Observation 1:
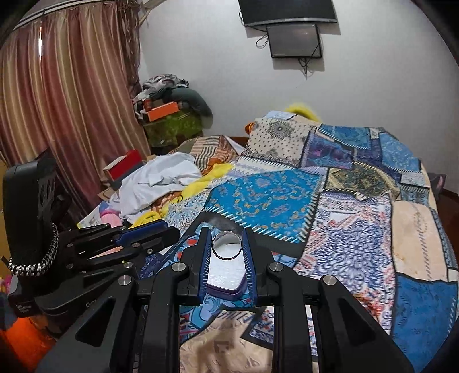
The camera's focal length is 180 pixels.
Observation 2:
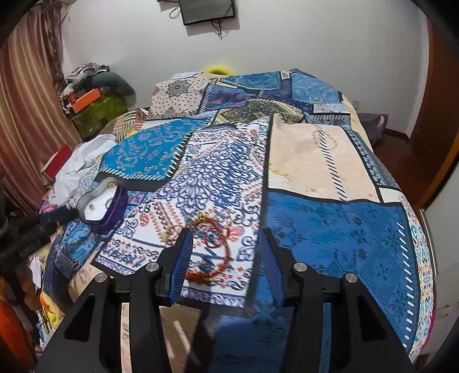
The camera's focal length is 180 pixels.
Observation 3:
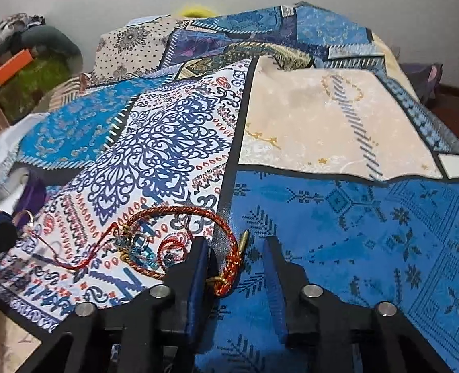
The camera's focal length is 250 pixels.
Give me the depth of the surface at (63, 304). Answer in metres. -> Looks like 0.099m.
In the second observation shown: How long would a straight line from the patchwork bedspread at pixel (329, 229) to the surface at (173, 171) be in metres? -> My estimate is 0.260m.
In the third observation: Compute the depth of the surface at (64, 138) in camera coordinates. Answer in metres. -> Estimated at 0.299m.
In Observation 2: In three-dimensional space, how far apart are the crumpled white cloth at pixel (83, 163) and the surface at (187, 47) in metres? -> Somewhere around 1.185m.
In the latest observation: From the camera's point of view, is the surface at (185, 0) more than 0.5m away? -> yes
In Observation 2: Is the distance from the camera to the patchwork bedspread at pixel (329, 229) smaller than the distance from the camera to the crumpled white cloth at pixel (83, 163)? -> yes
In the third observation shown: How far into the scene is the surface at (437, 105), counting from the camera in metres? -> Roughly 1.113m from the viewpoint.
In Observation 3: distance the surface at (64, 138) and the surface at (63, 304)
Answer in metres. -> About 0.283m apart.
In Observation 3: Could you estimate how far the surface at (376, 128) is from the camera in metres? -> About 0.195m.
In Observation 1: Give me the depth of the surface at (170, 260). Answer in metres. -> 0.282m, roughly.
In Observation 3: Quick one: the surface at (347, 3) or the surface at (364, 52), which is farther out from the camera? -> The surface at (347, 3), I'd say.
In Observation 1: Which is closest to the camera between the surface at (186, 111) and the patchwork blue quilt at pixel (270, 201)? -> The patchwork blue quilt at pixel (270, 201) is closer to the camera.
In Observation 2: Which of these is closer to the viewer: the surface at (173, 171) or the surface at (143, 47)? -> Closer: the surface at (173, 171)
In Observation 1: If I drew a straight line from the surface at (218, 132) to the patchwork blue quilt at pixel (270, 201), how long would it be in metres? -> Just about 1.594m.
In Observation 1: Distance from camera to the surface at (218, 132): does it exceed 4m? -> no
